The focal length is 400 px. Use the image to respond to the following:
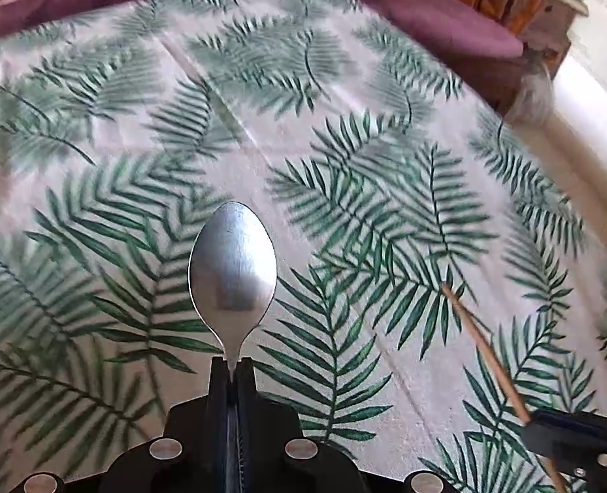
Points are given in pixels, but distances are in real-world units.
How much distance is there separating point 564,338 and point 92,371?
320mm

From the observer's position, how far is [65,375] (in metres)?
0.172

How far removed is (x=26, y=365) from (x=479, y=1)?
1399mm

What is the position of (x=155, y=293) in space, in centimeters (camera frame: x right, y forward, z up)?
(-8.1, 21.0, -2.6)

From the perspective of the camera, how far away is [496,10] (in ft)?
3.228

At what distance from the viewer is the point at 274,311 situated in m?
0.220

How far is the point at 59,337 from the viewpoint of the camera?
182 mm

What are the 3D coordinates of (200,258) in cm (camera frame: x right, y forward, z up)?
(-3.4, 13.0, -0.4)

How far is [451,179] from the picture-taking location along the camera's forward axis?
0.318 m

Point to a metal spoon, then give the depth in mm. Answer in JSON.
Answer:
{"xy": [232, 275], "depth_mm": 130}

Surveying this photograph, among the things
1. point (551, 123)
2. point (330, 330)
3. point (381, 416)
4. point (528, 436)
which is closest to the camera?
point (528, 436)

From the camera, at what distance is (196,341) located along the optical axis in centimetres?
20.0

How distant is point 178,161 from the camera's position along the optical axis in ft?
0.879

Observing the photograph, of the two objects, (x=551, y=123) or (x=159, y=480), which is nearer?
(x=159, y=480)

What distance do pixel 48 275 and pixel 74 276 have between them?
0.017 metres

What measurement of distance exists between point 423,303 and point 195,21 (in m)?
0.384

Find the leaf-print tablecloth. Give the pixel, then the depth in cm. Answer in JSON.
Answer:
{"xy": [101, 119], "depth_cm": 28.1}

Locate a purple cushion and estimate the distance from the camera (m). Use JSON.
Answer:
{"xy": [436, 8], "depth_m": 0.865}

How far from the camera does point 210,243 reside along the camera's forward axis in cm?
13.1
